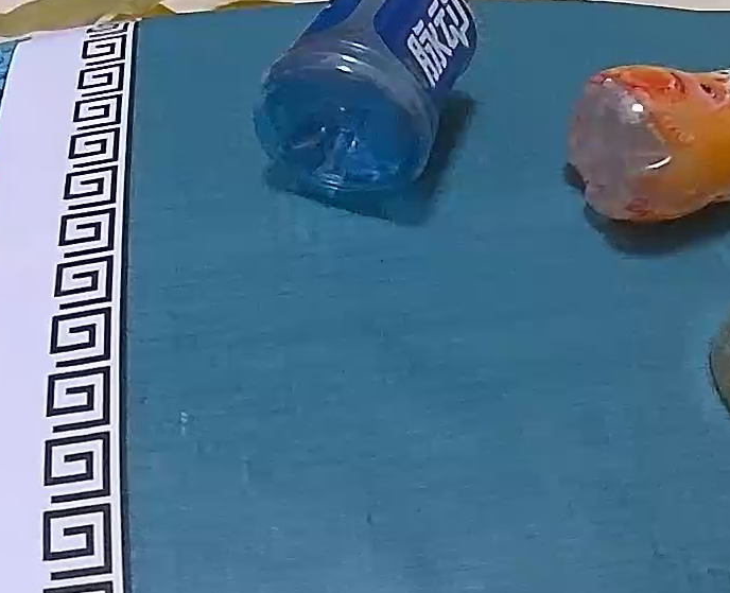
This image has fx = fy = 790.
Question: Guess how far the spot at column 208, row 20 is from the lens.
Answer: 37.9 centimetres

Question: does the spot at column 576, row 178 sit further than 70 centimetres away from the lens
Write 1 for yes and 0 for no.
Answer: 0

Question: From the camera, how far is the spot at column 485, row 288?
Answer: 27.9 centimetres

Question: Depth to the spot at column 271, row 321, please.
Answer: 26.6 centimetres

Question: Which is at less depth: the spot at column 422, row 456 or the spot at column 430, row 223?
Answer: the spot at column 422, row 456

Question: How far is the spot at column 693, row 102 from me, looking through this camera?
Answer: 26.2 centimetres

